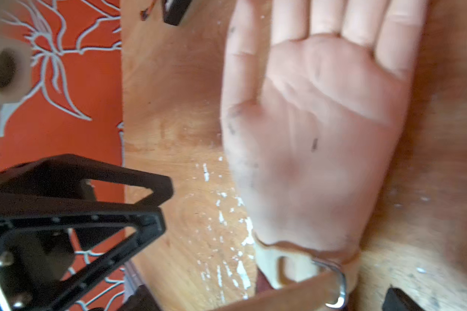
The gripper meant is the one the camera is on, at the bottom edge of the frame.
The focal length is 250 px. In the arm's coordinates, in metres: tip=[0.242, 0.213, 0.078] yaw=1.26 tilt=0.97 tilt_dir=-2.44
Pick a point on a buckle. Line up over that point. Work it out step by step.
Buckle: pixel (338, 288)
Where the gripper would land: (270, 303)
Error right in the picture ≈ 0.006 m
Error up in the picture ≈ -0.002 m
Picture right, in the arm's axes = (cos(yaw), sin(yaw)) = (cos(1.26), sin(1.26)) = (0.306, 0.952)
Picture up, in the arm's axes = (-sin(yaw), cos(yaw)) = (-0.952, 0.306)
Move = error right * picture right + error up * picture up = 0.006 * (0.306, 0.952) + (-0.002) * (-0.952, 0.306) = (0.004, 0.005) m
Goal = tip + move = (0.242, 0.213) + (0.004, 0.005) = (0.246, 0.218) m
Length of the move = sqrt(0.004^2 + 0.005^2) = 0.006 m
Lined up before moving (within 0.02 m)? 0.006 < 0.02, so yes
